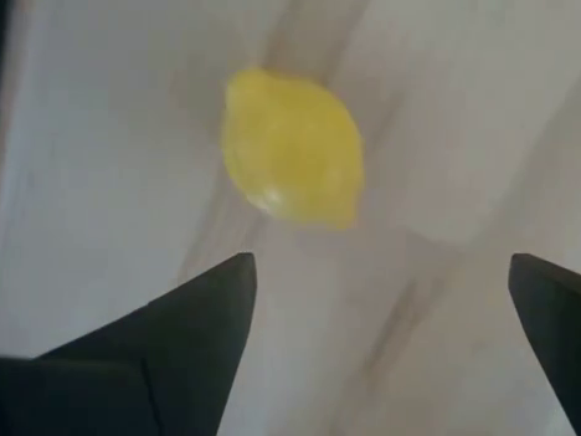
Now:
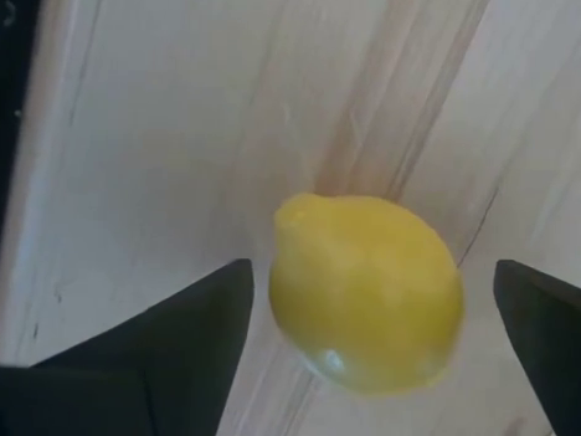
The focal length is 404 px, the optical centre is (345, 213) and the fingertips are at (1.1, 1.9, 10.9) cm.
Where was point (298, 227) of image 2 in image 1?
[246, 101]
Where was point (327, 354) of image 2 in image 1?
[265, 194]
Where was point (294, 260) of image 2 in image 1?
[243, 122]
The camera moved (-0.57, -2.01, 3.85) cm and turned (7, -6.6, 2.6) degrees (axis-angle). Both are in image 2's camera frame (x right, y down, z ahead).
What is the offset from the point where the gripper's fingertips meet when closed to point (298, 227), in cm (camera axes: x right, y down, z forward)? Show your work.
In image 1: (246, 101)
Lens distortion: small
Without the rotation = (246, 101) rotated by (-7, 6.6, -2.6) degrees = (292, 158)
Shift in y = 158 - 227 = -69 px
Pixels from centre = 158 - 213 = -55 px
Depth = (focal length * move down - pixels from centre * move ahead) / shift = (404 * (-2.01) - (-55) * 3.85) / (-69) = (-812.04 - (-211.75)) / (-69) = -600.29 / (-69) = 8.7 cm
Right of the camera = (x - centre x) * depth / focal length = (298 - 345) * 8.7 / 404 = -1.0 cm
Down from the camera = (y - centre y) * depth / focal length = (227 - 213) * 8.7 / 404 = 0.3 cm
From the fingertips = (right, down, depth) - fingertips = (-1.0, 0.3, 8.7) - (1.1, 1.9, 10.9) = (-2.1, -1.6, -2.2) cm
Is that point where the fingertips would close? no
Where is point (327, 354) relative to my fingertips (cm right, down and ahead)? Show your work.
In image 1: (265, 194)
Lens distortion: small
Without the rotation = (265, 194) rotated by (-7, 6.6, -2.6) degrees = (313, 246)
Shift in y = 246 - 354 = -108 px
Pixels from centre = 246 - 213 = 33 px
Depth = (focal length * move down - pixels from centre * move ahead) / shift = (404 * (-2.01) - 33 * 3.85) / (-108) = (-812.04 - 127.05) / (-108) = -939.09 / (-108) = 8.7 cm
Right of the camera = (x - centre x) * depth / focal length = (327 - 345) * 8.7 / 404 = -0.4 cm
Down from the camera = (y - centre y) * depth / focal length = (354 - 213) * 8.7 / 404 = 3.0 cm
From the fingertips = (right, down, depth) - fingertips = (-0.4, 3.0, 8.7) - (1.1, 1.9, 10.9) = (-1.5, 1.1, -2.2) cm
Is that point where the fingertips would close? maybe
